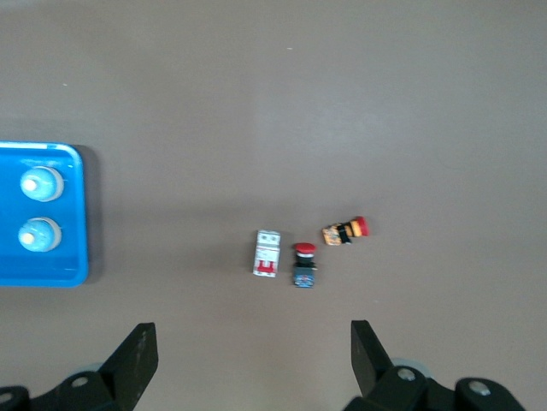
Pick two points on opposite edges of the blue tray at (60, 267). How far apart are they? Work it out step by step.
Real size ≈ 26.2 cm
Edges: (44, 143), (44, 286)
Size in pixels = 286 - 143 = 143 px
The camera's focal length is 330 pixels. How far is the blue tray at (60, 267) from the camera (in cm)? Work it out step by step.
Distance = focal length * real size / size in pixels = 330 * 26.2 / 143 = 60.5 cm
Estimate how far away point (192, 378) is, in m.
0.67
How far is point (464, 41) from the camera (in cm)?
57.2
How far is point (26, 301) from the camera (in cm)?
64.6
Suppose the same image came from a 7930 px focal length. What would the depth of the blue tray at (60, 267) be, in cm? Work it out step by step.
Distance = focal length * real size / size in pixels = 7930 * 26.2 / 143 = 1452.9 cm
